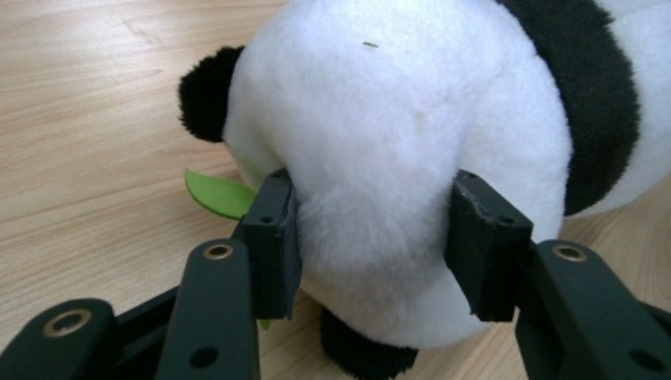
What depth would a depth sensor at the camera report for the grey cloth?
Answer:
This photo doesn't show any grey cloth.
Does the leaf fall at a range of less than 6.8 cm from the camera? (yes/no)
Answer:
No.
